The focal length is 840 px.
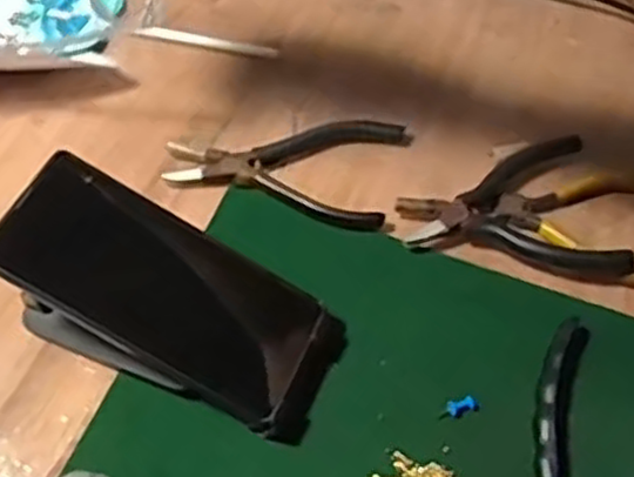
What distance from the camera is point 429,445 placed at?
16.83 inches

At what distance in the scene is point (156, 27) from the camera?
586mm

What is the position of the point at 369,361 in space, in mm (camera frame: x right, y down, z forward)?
(28, 66, 455)

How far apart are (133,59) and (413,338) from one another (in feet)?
0.91

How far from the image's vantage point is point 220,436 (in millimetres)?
424

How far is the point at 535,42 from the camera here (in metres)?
0.59

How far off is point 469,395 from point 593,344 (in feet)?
0.27

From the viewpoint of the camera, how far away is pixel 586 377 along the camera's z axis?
45.9cm

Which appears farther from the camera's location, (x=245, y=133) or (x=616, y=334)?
(x=245, y=133)

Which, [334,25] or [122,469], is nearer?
[122,469]

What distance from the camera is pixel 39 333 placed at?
45.0 centimetres

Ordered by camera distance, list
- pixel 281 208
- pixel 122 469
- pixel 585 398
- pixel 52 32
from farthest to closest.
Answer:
pixel 52 32
pixel 281 208
pixel 585 398
pixel 122 469

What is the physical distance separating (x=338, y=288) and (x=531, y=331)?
0.11 meters

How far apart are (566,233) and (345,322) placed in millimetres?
145

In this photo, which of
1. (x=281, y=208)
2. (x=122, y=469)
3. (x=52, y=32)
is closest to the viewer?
(x=122, y=469)

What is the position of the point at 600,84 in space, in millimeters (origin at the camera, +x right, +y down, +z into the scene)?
(193, -105, 576)

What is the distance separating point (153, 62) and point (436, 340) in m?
0.27

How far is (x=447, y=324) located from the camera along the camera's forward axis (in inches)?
18.39

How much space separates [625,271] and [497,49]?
0.653 ft

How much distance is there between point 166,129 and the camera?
540 millimetres

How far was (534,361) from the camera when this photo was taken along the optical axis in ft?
1.48

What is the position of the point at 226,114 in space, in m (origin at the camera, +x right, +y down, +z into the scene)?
(-0.060, -0.082, 0.554)

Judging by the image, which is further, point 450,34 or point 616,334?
point 450,34
